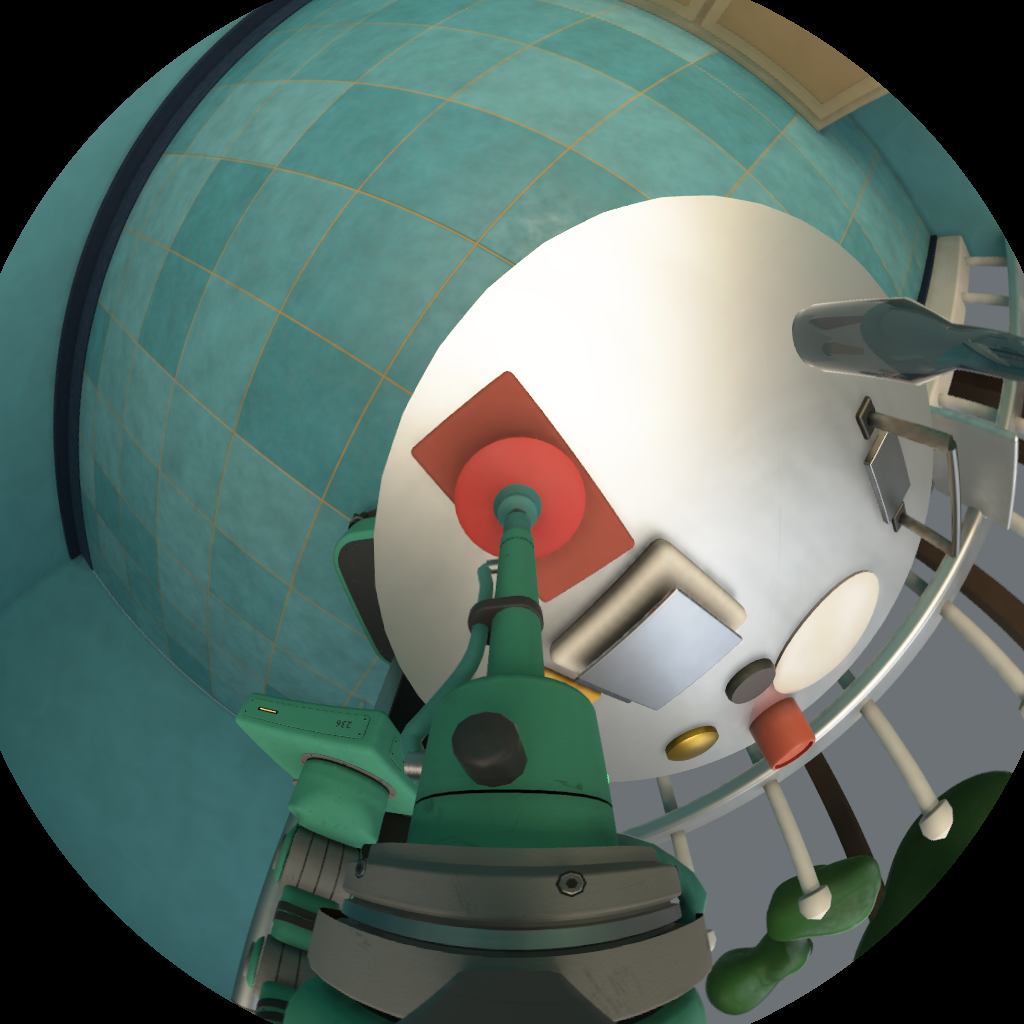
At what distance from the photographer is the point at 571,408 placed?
0.258 m

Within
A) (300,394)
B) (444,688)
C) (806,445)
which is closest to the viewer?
(444,688)

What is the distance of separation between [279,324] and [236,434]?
464 millimetres

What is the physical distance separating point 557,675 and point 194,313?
1767mm

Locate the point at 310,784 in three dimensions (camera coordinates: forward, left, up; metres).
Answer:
(0.322, 0.295, -0.399)

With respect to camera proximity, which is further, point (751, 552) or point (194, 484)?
point (194, 484)

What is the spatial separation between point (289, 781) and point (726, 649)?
3269mm

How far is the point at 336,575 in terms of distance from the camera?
122.2 cm

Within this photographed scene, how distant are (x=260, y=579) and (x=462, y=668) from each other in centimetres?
164.9

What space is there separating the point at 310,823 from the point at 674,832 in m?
1.359

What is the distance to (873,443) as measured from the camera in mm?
248

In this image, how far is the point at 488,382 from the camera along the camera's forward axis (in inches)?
9.90

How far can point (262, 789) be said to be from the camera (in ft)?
4.997

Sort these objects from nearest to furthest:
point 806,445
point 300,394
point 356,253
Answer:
point 806,445 < point 356,253 < point 300,394

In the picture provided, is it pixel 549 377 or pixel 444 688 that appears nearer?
pixel 444 688

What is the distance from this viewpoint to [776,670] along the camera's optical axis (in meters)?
0.376

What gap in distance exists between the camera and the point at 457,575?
0.317 m

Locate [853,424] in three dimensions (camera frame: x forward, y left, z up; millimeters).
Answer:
(243, -397, 102)

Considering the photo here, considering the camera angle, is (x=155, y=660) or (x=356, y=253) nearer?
(x=356, y=253)

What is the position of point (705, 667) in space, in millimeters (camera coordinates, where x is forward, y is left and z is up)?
(295, -205, -165)

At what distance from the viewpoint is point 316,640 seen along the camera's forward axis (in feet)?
4.510

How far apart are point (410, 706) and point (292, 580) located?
880 millimetres

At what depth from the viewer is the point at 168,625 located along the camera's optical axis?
1495 millimetres
